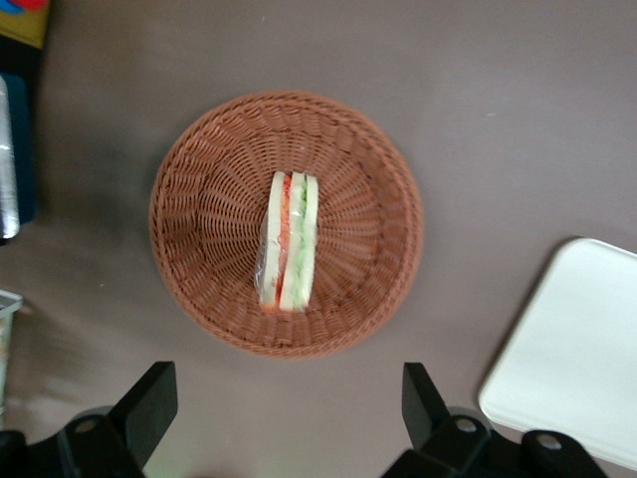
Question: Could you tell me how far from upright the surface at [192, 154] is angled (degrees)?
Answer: 33

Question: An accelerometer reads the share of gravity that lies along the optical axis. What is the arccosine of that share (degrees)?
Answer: 14

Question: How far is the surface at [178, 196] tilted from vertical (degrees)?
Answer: 35

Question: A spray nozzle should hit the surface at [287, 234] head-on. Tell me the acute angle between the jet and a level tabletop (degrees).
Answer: 58

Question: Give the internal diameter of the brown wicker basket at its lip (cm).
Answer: 27.9

